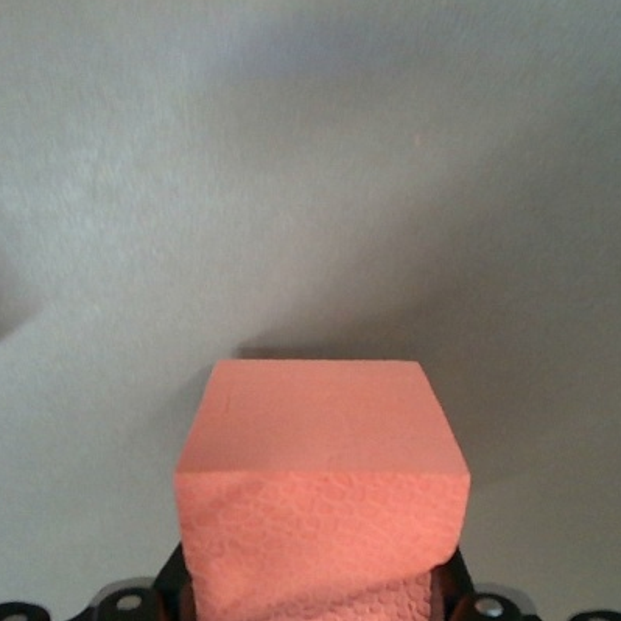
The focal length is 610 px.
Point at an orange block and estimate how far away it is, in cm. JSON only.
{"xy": [321, 475], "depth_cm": 11.9}
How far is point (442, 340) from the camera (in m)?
0.188
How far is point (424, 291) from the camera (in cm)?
18.3
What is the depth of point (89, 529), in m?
0.200
